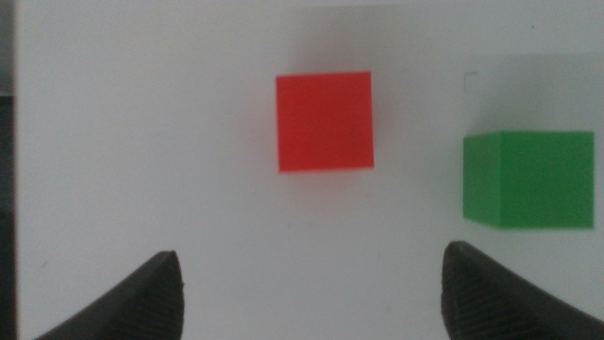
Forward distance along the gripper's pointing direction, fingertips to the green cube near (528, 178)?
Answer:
10.2 cm
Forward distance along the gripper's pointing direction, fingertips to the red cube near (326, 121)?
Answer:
11.3 cm
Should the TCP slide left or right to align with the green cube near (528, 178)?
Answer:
Right
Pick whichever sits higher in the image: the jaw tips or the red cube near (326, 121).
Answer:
The red cube near (326, 121)
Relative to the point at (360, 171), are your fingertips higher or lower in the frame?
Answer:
Lower
